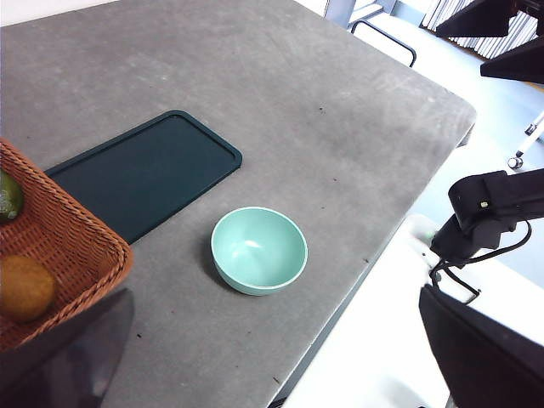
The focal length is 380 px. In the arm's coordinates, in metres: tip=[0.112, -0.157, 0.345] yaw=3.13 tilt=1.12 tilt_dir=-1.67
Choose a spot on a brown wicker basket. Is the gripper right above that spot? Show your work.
Brown wicker basket: pixel (53, 231)
Spot straight below the gripper: below the image
Gap right in the image ≈ -0.218 m
Gap up in the image ≈ 0.227 m
Image right, in the arm's axes = (cos(yaw), sin(yaw)) = (cos(3.13), sin(3.13)) = (-1.000, 0.012)
Image up, in the arm's axes = (-sin(yaw), cos(yaw)) = (-0.012, -1.000)
Move = gap right × image right + gap up × image up = -0.218 × (-1.000, 0.012) + 0.227 × (-0.012, -1.000) = (0.215, -0.230) m
Goal = tip + move = (0.112, -0.157) + (0.215, -0.230) = (0.327, -0.387) m
Length of the move = √(0.215² + (-0.230)²) = 0.315 m
Lined up (within 0.02 m)? 0.315 ≥ 0.02, so no
